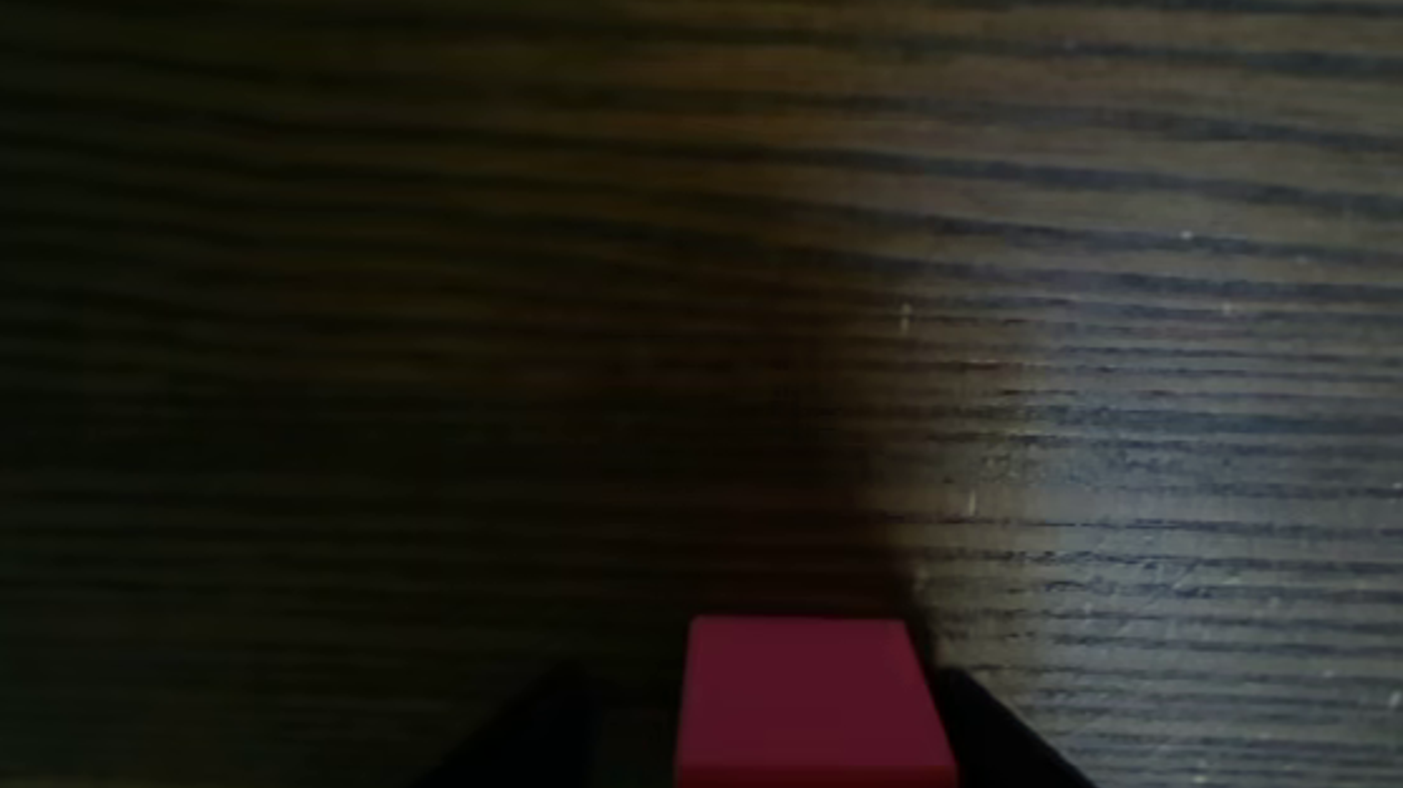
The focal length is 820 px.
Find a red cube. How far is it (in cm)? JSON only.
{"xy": [817, 756], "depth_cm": 7.3}
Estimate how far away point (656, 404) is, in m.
0.091
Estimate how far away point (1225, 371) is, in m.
0.090
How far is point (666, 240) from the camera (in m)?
0.087
